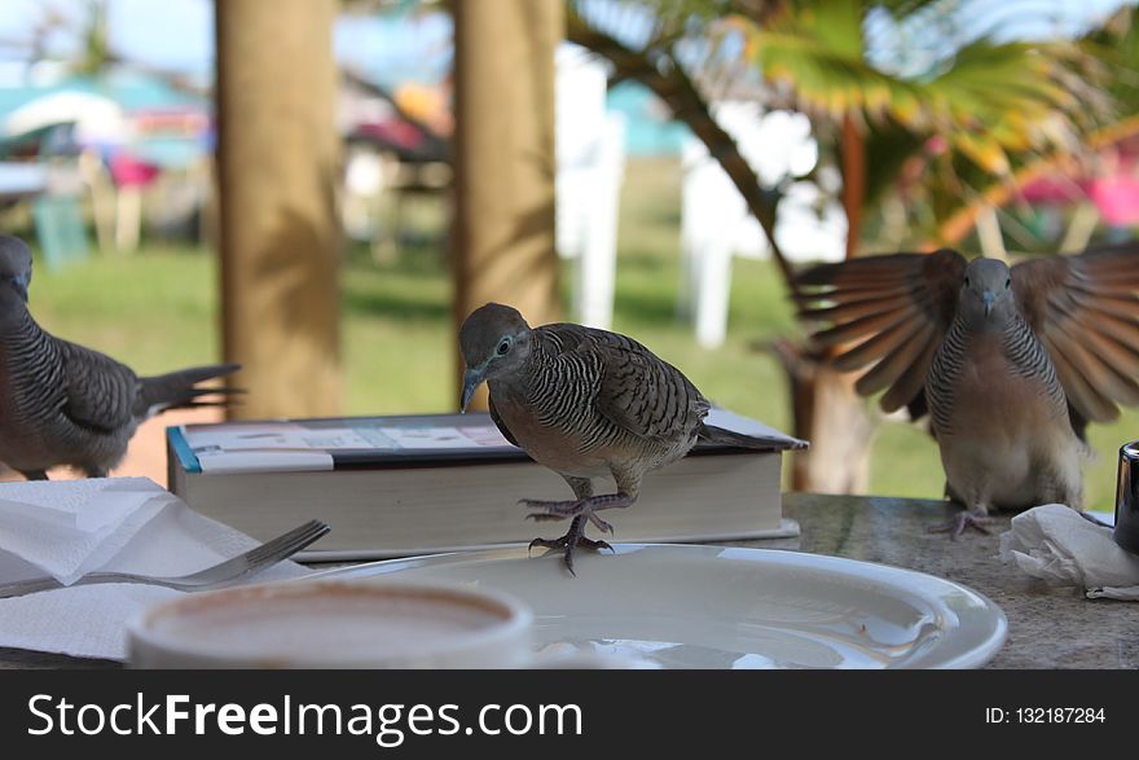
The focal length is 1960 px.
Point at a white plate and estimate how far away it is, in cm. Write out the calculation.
Position in the image: (730, 606)
Endpoints: (326, 575), (1005, 632)
Span in the image = sqrt((1005 - 326)^2 + (632 - 575)^2) = 681 px
Real span: about 22.0 cm
Depth = focal length * real span / span in the image = 1960 * 22.0 / 681 = 63.3 cm
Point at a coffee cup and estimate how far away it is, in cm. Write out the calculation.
Position in the image: (337, 627)
Endpoints: (127, 631), (531, 627)
Span in the image = sqrt((531 - 127)^2 + (631 - 627)^2) = 404 px
Real span: about 9.6 cm
Depth = focal length * real span / span in the image = 1960 * 9.6 / 404 = 46.6 cm
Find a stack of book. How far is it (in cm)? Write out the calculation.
Position in the image: (447, 487)
Endpoints: (172, 477), (778, 497)
Span in the image = sqrt((778 - 172)^2 + (497 - 477)^2) = 606 px
Real span: about 23.1 cm
Depth = focal length * real span / span in the image = 1960 * 23.1 / 606 = 74.7 cm
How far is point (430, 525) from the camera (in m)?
0.745
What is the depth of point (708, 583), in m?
0.650
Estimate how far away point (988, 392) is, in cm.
81.9
